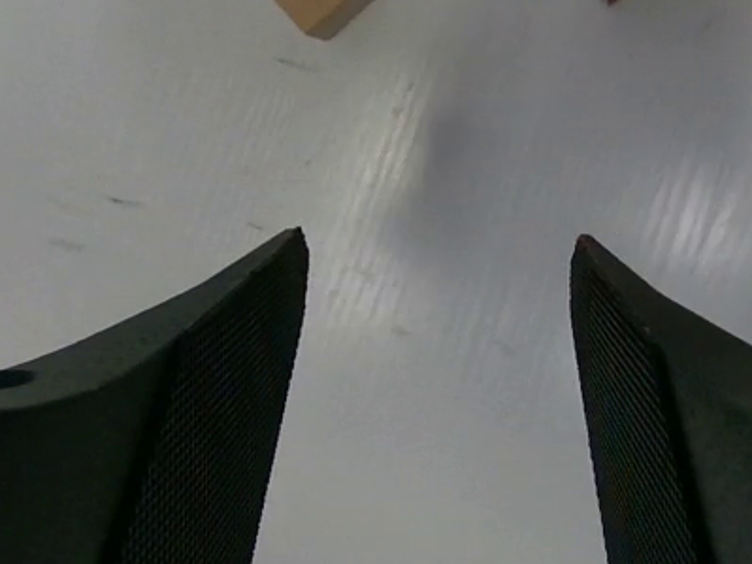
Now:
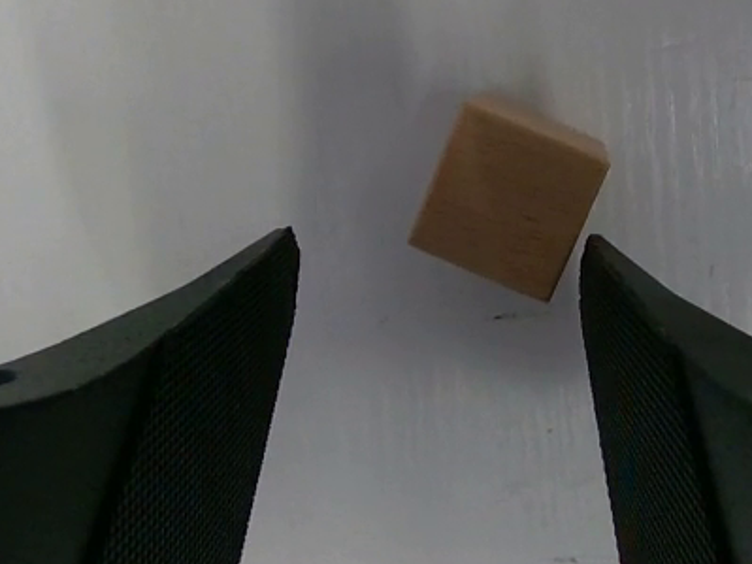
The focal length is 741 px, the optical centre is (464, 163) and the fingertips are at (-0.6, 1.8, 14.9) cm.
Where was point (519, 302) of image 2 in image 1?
[298, 44]
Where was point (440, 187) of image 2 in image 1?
out of view
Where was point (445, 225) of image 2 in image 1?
out of view
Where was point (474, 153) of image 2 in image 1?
out of view
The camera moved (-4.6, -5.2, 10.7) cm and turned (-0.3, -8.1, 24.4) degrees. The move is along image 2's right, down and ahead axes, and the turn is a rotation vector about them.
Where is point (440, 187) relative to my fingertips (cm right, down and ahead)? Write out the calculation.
Match in image 1: out of view, so can't triangulate
Depth by eye ≈ 14.2 cm
Right of the camera = (x - centre x) × depth / focal length = (440 - 464) × 14.2 / 741 = -0.5 cm
Down from the camera = (y - centre y) × depth / focal length = (187 - 163) × 14.2 / 741 = 0.5 cm
Offset = (right, down, depth) - fingertips = (-0.5, 0.5, 14.2) - (-0.6, 1.8, 14.9) = (0.1, -1.3, -0.7) cm
If I closed now, would that point be between the fingertips? maybe
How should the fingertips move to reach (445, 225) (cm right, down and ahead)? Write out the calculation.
Match in image 1: out of view, so can't triangulate
Depth by eye ≈ 14.3 cm
Right of the camera = (x - centre x) × depth / focal length = (445 - 464) × 14.3 / 741 = -0.4 cm
Down from the camera = (y - centre y) × depth / focal length = (225 - 163) × 14.3 / 741 = 1.2 cm
Offset = (right, down, depth) - fingertips = (-0.4, 1.2, 14.3) - (-0.6, 1.8, 14.9) = (0.2, -0.6, -0.6) cm
If I closed now, would that point be between the fingertips? yes
